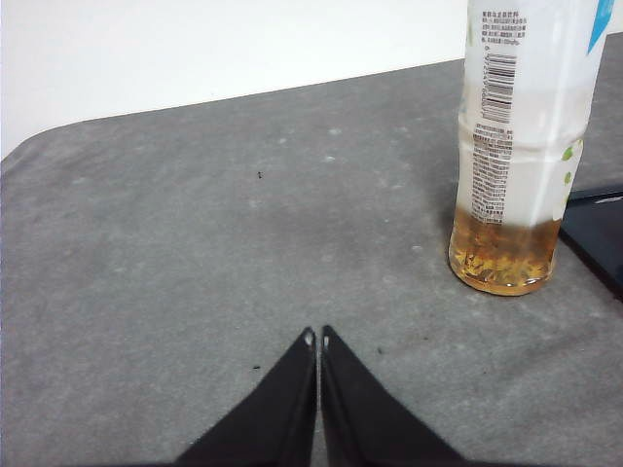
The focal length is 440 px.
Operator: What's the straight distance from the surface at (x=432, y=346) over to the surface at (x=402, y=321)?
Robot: about 2.5 centimetres
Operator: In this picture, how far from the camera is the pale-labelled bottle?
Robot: about 21.4 centimetres
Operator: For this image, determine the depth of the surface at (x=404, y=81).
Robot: about 63.8 centimetres
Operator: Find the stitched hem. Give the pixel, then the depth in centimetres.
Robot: No stitched hem in view, so I can't say.
